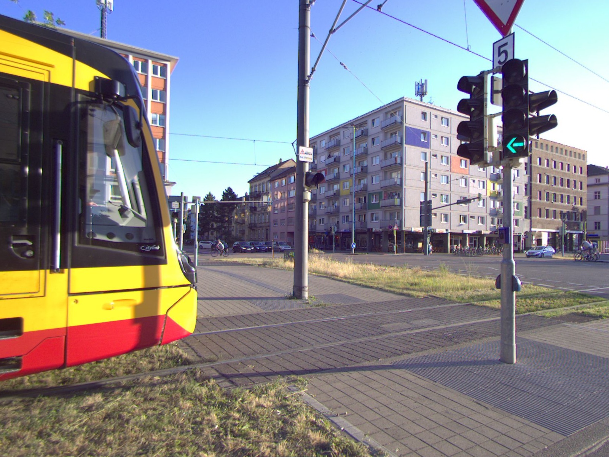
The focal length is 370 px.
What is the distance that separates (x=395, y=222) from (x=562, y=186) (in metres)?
45.9

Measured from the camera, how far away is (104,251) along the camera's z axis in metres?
3.57

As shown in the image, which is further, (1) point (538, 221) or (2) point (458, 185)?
(1) point (538, 221)

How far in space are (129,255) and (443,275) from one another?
11.1 meters

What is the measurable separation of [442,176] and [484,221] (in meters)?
11.2

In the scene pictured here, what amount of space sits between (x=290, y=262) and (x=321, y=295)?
29.0ft

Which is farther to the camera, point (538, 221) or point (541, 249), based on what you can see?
point (538, 221)

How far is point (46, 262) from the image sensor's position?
125 inches

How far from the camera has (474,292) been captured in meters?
10.4

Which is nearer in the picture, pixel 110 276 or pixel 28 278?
pixel 28 278

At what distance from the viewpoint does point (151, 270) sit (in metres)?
3.84

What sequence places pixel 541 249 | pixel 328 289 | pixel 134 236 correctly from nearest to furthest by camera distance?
pixel 134 236 → pixel 328 289 → pixel 541 249

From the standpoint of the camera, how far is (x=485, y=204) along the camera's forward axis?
203ft

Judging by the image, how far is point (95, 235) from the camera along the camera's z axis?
3513 mm

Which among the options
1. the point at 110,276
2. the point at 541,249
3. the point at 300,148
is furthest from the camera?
the point at 541,249

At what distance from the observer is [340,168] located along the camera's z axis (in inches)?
2547

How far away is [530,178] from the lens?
68.5 metres

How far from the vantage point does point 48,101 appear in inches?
127

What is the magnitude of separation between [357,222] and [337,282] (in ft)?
158

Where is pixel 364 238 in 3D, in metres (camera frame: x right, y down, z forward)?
(10.78, 1.71, 67.61)

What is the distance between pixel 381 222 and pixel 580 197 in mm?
52455

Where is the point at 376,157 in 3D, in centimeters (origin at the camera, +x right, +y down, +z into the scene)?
(1101, -1045, 5750)

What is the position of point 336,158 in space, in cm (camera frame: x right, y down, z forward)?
(555, -1170, 6526)
